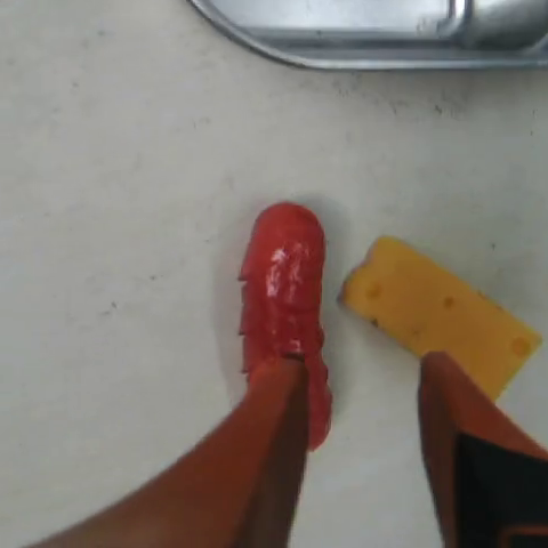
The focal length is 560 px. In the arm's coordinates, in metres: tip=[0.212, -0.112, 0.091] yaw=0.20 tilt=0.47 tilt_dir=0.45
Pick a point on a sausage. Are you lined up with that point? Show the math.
Sausage: at (285, 285)
Spot straight below the gripper: (261, 294)
Error right in the image ≈ 0.008 m
Error up in the image ≈ 0.003 m
Image right, in the arm's axes = (cos(yaw), sin(yaw)) = (cos(0.20), sin(0.20)) = (0.980, 0.199)
Image up, in the arm's axes = (-sin(yaw), cos(yaw)) = (-0.199, 0.980)
Move = error right × image right + error up × image up = 0.008 × (0.980, 0.199) + 0.003 × (-0.199, 0.980) = (0.007, 0.005) m
Goal = tip + move = (0.212, -0.112) + (0.007, 0.005) = (0.219, -0.107) m
Distance to move = √(0.007² + 0.005²) = 0.009 m
Lined up (within 0.02 m)? 0.009 < 0.02, so yes
